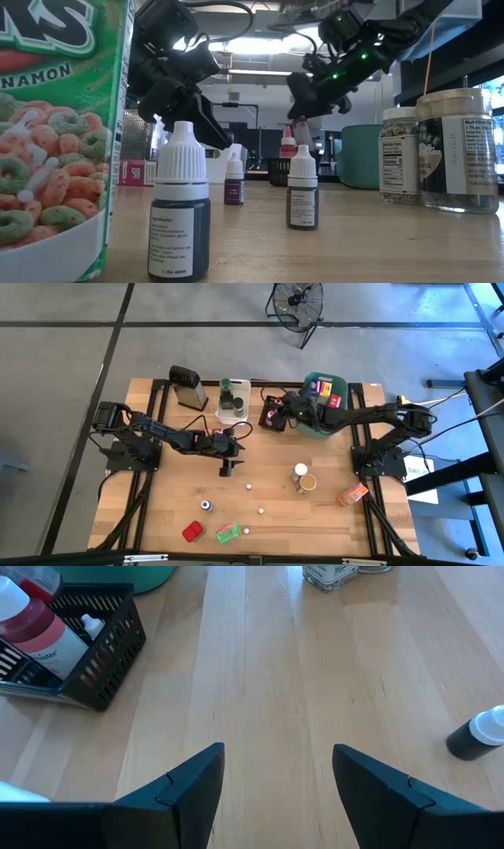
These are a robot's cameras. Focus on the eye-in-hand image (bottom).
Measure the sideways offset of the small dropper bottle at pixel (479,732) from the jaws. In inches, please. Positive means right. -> +4.4
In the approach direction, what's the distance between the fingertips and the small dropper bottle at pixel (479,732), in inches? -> 1.1
